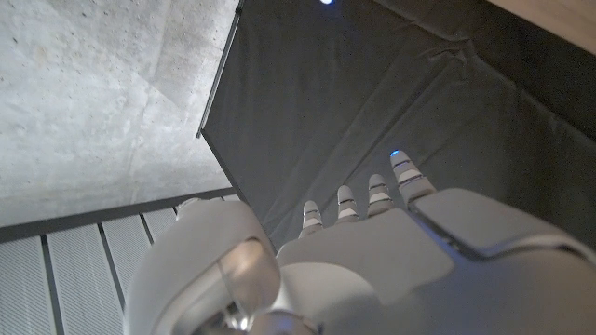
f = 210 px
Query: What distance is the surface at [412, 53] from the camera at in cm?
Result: The surface at [412, 53] sits about 43.8 centimetres away.
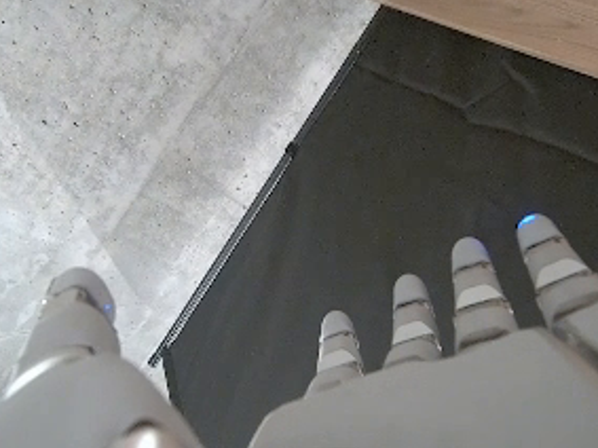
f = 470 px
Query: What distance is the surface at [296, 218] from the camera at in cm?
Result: The surface at [296, 218] sits about 86.6 centimetres away.
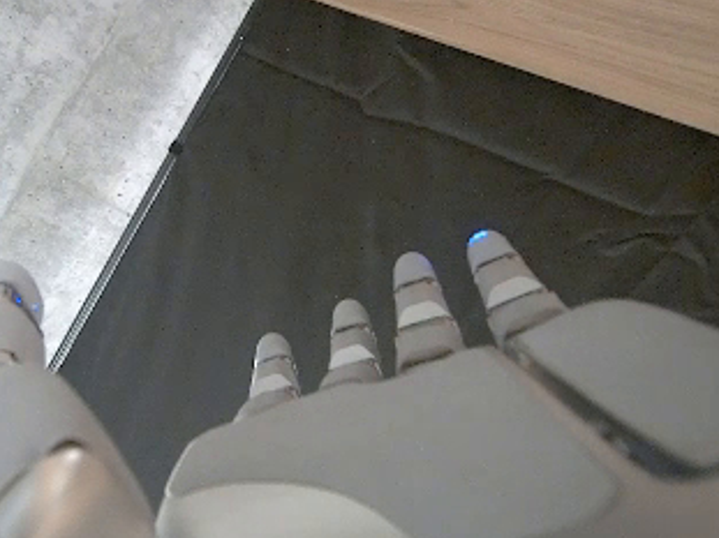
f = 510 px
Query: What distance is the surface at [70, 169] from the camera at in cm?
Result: The surface at [70, 169] sits about 81.4 centimetres away.
